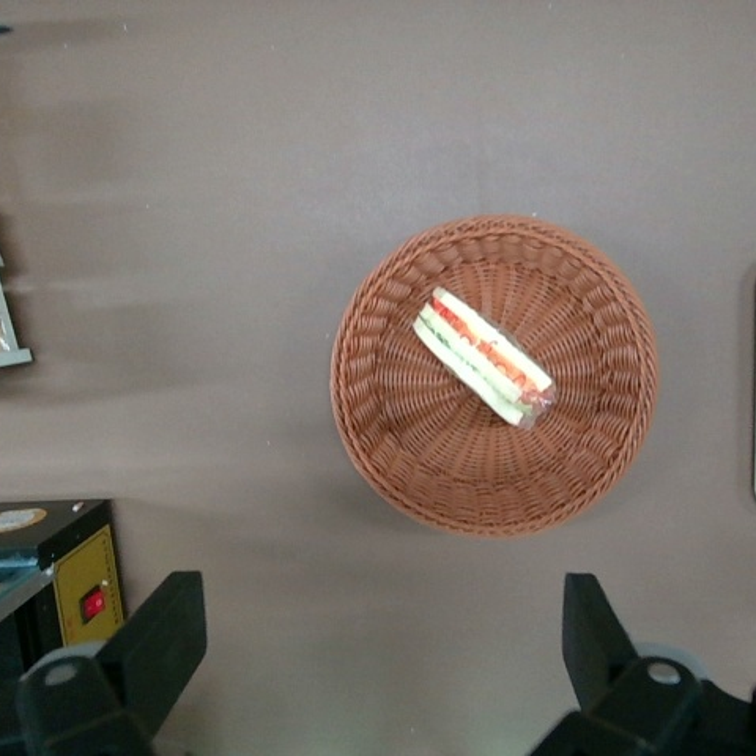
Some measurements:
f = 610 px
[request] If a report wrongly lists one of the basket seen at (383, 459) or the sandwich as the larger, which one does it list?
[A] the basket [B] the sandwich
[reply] [B]
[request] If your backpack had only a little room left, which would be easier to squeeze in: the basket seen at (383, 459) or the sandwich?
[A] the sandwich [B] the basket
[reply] [A]
